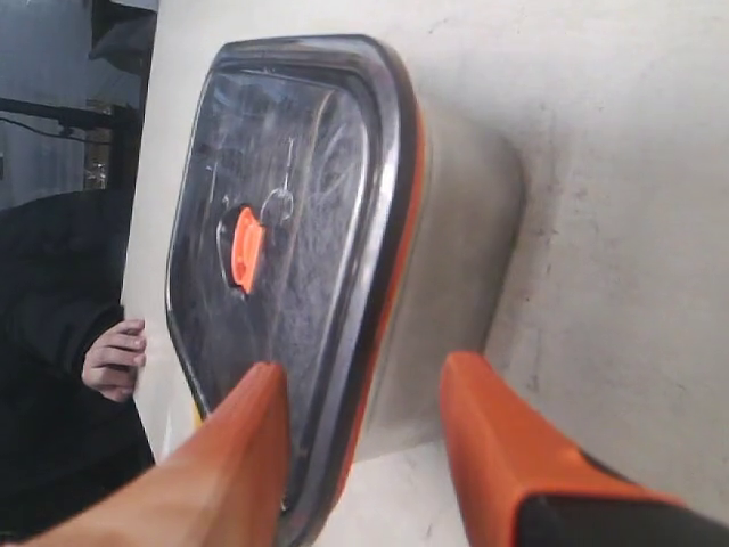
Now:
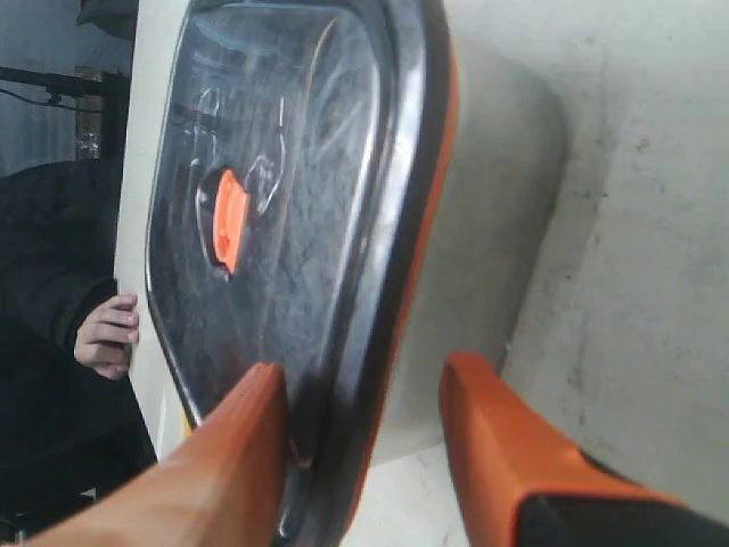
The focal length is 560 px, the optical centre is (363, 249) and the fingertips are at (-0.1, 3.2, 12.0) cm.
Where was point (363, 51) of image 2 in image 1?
[357, 123]
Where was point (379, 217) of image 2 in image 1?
[367, 245]
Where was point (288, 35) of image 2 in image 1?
[300, 105]
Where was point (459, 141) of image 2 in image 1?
[433, 190]
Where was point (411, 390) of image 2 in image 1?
[397, 388]
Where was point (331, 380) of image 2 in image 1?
[327, 375]
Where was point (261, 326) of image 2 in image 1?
[271, 336]
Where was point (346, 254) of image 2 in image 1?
[342, 275]
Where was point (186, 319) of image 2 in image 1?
[205, 334]
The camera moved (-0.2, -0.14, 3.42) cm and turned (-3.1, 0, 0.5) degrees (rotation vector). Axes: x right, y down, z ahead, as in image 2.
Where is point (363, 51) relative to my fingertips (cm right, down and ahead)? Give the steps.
Match in image 1: (357, 123)
Lens distortion: small
Without the rotation = (357, 123) rotated by (3.1, 0, -0.5) degrees = (356, 91)
Disparity in y = 91 - 51 = 40 px
Pixels from centre = 91 - 249 = -158 px
Depth = (focal length * move down - pixels from centre * move ahead) / disparity = (560 * (-0.14) - (-158) * 3.42) / 40 = (-78.4 - (-540.36)) / 40 = 461.96 / 40 = 11.5 cm
Right of the camera = (x - centre x) * depth / focal length = (363 - 363) * 11.5 / 560 = 0.0 cm
Down from the camera = (y - centre y) * depth / focal length = (51 - 249) * 11.5 / 560 = -4.1 cm
From the fingertips = (right, down, depth) - fingertips = (0.0, -4.1, 11.5) - (-0.1, 3.2, 12.0) = (0.1, -7.3, -0.5) cm
If I closed now, would that point be between the fingertips? no
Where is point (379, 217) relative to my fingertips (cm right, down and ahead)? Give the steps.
Match in image 1: (367, 245)
Lens distortion: small
Without the rotation = (367, 245) rotated by (3.1, 0, -0.5) degrees = (367, 215)
Disparity in x = 367 - 379 = -12 px
Pixels from centre = 367 - 363 = 4 px
Depth = (focal length * move right - pixels from centre * move ahead) / disparity = (560 * (-0.2) - 4 * 3.42) / (-12) = (-112 - 13.68) / (-12) = -125.68 / (-12) = 10.5 cm
Right of the camera = (x - centre x) * depth / focal length = (379 - 363) * 10.5 / 560 = 0.3 cm
Down from the camera = (y - centre y) * depth / focal length = (217 - 249) * 10.5 / 560 = -0.6 cm
From the fingertips = (right, down, depth) - fingertips = (0.3, -0.6, 10.5) - (-0.1, 3.2, 12.0) = (0.4, -3.8, -1.5) cm
If I closed now, would that point be between the fingertips? no
